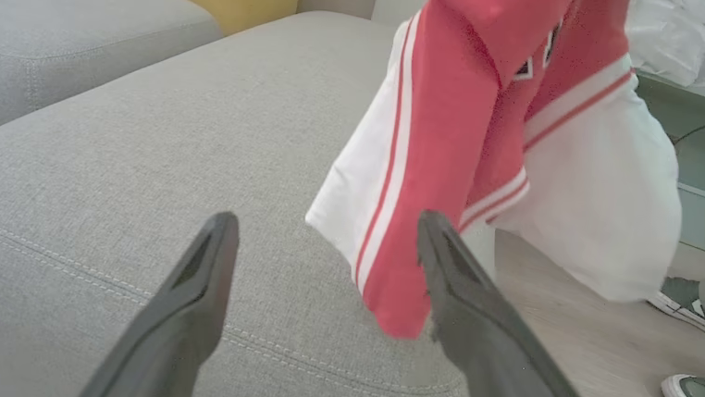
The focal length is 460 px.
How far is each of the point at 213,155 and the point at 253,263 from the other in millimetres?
146

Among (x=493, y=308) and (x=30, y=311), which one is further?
(x=30, y=311)

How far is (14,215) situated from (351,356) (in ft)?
0.981

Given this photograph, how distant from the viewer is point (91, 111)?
48.1cm

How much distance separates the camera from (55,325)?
34.8cm

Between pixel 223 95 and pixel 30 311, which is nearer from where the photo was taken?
pixel 30 311

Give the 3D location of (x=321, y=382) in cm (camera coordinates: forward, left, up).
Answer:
(33.5, 2.3, -13.3)

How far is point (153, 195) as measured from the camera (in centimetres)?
39.5

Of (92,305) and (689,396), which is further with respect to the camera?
(689,396)

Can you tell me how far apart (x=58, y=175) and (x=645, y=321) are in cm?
115.2

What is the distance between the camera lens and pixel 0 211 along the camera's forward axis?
0.363 m

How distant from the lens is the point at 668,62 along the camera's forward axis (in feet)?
3.893

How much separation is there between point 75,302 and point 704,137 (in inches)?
62.14

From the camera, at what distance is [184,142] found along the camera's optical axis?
1.529 feet

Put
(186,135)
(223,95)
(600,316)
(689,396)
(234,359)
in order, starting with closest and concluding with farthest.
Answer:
(234,359), (186,135), (223,95), (689,396), (600,316)

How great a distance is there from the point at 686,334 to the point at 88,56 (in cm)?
131.4

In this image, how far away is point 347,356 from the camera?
0.344 m

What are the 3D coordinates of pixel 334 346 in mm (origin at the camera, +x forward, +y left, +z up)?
(345, 14, -110)

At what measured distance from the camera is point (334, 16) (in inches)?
46.19

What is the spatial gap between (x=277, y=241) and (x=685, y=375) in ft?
2.887

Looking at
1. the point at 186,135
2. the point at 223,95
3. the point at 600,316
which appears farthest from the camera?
the point at 600,316

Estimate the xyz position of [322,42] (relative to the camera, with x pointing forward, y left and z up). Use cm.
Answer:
(91.7, 6.4, 32.4)

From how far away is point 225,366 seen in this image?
13.15 inches
